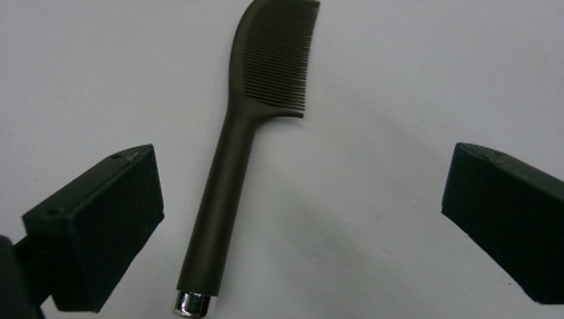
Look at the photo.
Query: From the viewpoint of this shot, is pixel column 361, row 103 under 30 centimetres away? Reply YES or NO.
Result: YES.
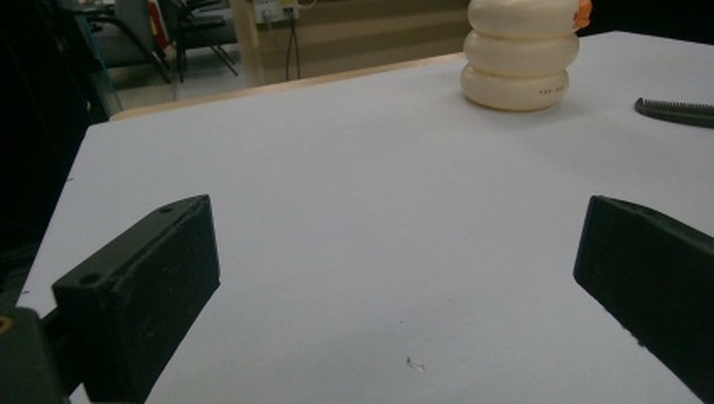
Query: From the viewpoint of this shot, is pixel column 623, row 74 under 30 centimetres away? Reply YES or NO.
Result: NO.
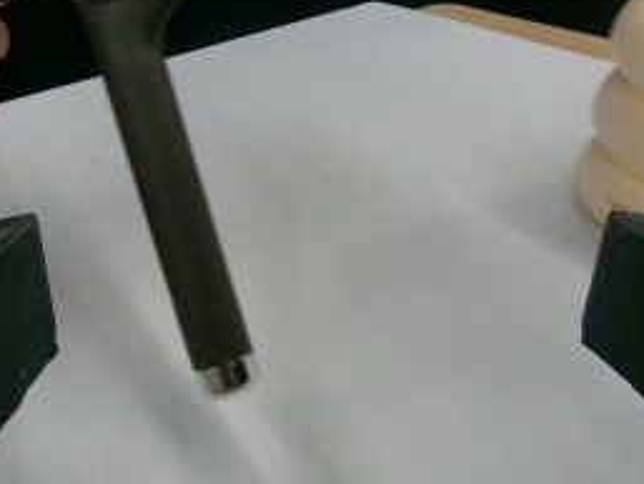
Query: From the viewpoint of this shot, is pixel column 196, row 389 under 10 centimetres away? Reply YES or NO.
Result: NO.
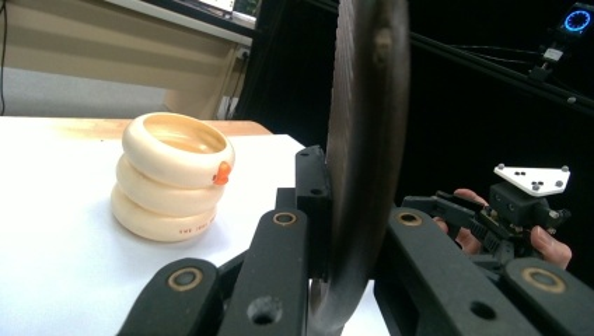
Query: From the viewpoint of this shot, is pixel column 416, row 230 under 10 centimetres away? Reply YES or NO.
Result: YES.
